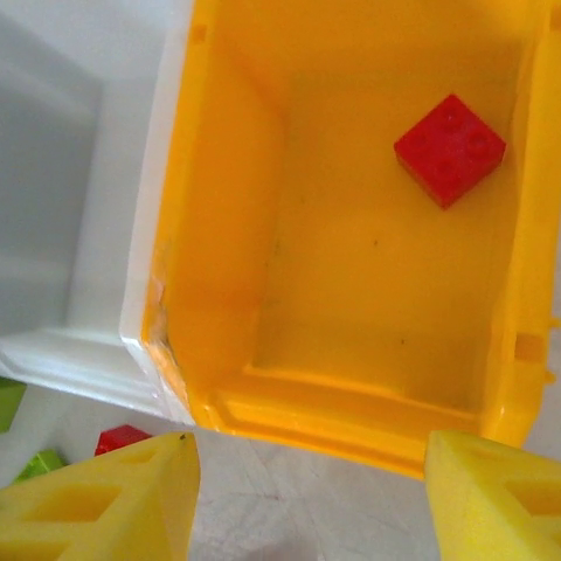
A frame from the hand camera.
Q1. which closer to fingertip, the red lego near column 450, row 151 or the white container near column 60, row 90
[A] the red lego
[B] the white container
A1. A

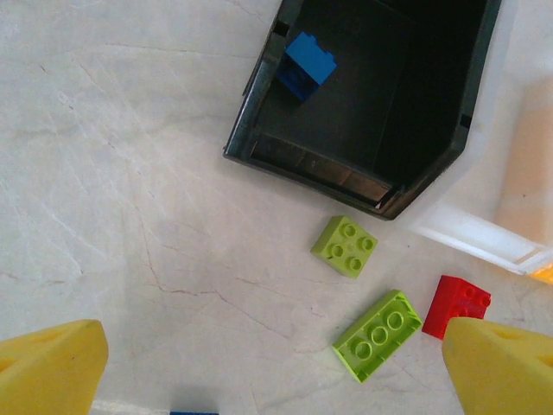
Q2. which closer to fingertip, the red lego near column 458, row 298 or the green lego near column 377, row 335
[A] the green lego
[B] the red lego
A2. A

